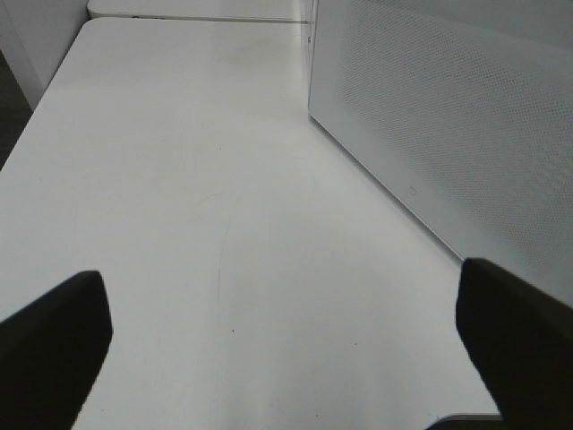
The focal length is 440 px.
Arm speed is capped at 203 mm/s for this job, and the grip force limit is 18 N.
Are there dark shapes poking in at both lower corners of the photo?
Yes, on both sides
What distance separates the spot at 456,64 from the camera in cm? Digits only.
33.5
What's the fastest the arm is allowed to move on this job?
The arm may move at up to 203 mm/s.
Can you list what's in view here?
There's a pale flat surface, a large grey panel at the upper right, and dark gripper fingers at the lower left and right edges.
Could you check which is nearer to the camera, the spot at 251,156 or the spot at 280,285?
spot at 280,285
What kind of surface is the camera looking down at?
A plain, smooth white surface
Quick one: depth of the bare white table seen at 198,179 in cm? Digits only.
48.7
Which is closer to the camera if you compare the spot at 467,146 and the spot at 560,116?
spot at 560,116
